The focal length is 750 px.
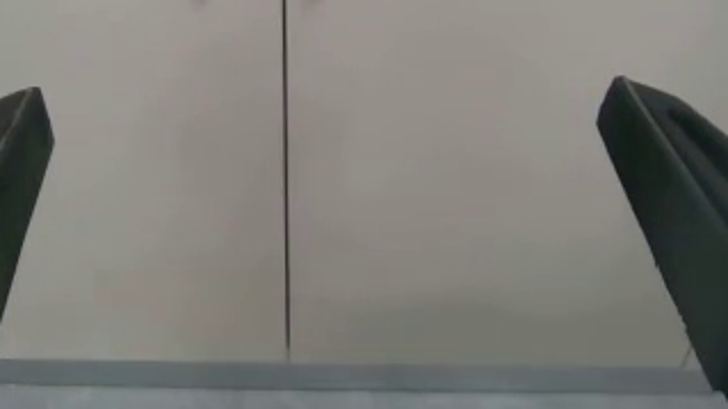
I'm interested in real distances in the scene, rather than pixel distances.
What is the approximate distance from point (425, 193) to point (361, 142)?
0.08 metres

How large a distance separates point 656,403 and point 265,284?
482 mm

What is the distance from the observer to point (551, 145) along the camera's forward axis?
0.64m

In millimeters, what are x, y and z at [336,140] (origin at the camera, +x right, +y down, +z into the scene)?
(-23, -54, 617)

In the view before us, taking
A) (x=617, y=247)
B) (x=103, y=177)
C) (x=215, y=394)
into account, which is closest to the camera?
(x=103, y=177)

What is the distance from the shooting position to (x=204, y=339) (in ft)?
2.49

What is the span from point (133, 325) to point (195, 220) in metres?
0.16

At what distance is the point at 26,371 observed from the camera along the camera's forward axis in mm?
823

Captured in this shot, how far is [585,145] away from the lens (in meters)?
0.64

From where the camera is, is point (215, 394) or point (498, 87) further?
point (215, 394)

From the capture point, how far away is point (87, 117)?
582mm

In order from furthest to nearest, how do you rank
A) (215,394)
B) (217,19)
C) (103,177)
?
(215,394)
(103,177)
(217,19)

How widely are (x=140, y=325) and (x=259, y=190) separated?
213 mm

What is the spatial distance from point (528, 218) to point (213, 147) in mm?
287

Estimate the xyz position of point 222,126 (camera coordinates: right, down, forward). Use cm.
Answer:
(-11.6, -6.4, 60.0)

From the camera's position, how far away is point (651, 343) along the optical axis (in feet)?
2.63

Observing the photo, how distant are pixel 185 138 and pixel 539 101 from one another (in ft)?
0.94

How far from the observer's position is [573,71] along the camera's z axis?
1.944 feet

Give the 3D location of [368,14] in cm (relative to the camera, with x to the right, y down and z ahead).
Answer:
(0.3, -14.1, 54.7)

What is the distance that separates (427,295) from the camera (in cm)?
74.0

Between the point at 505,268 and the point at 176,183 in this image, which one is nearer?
the point at 176,183

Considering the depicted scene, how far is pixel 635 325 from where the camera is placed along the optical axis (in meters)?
0.78
